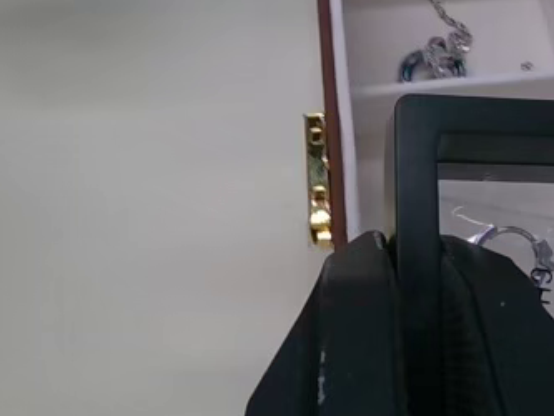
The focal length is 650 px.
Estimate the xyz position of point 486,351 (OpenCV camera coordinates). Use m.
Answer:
(0.022, 0.015, 0.067)

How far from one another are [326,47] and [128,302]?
10.3 centimetres

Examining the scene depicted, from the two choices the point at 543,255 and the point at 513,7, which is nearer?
the point at 543,255

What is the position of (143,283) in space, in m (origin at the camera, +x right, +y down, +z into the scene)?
(-0.043, 0.025, 0.218)

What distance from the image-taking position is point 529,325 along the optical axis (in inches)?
2.81

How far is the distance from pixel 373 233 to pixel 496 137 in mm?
25

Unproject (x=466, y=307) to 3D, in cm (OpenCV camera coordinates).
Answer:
(2.3, 1.2, 7.6)

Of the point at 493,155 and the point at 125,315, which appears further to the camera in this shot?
the point at 125,315

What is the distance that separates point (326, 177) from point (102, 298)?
0.093 metres

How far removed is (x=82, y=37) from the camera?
26.4 cm

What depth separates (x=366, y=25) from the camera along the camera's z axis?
240 mm

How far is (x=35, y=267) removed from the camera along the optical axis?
22.8 centimetres

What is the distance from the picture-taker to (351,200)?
0.521 ft

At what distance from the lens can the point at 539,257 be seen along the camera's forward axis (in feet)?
0.339

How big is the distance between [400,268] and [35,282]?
0.166 metres

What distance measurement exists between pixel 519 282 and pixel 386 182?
0.100 feet

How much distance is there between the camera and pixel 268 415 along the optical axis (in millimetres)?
67

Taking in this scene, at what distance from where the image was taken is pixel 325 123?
0.176 meters

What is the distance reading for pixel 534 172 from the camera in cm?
10.6
